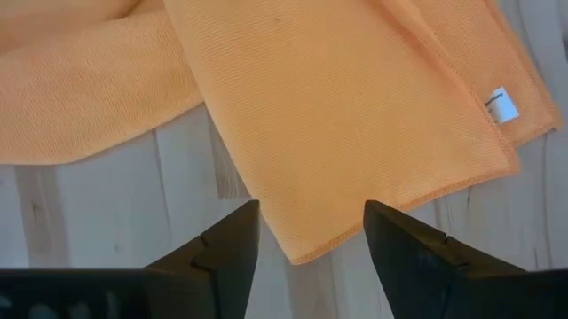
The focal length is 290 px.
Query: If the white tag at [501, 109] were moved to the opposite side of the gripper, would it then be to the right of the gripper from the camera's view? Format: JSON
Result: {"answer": "no"}
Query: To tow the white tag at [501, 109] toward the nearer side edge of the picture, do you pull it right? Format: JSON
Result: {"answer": "yes"}
